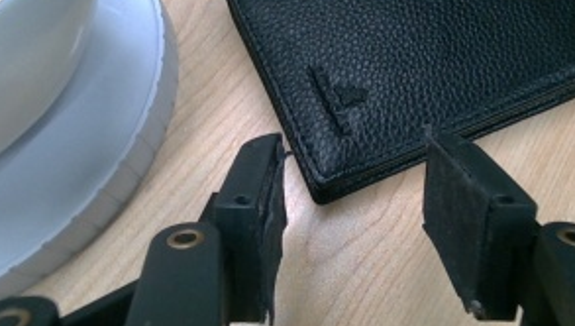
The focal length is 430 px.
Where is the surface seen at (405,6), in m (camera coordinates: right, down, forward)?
(0.043, -0.057, 0.150)

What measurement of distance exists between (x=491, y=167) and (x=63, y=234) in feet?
0.39

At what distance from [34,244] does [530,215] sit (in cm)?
12.8

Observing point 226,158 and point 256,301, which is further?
point 226,158

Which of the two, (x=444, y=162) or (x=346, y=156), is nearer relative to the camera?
(x=444, y=162)

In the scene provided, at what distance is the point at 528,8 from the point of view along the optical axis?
14.8cm

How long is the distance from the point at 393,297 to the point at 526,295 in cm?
6.0

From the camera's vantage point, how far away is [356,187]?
0.451 ft

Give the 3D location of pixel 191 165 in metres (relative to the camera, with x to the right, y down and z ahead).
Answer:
(-0.033, 0.001, 0.148)

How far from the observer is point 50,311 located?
0.195ft

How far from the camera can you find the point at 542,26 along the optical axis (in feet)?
0.48

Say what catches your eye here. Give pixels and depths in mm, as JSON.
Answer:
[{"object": "black wallet", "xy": [485, 26], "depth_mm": 146}]

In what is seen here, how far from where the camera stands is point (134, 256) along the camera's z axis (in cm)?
13.8

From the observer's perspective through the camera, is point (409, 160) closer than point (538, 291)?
No

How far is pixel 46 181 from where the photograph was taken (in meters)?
0.14

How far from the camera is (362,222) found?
0.452 feet

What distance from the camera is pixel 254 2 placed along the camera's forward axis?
0.504 feet

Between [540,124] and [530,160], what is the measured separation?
15mm
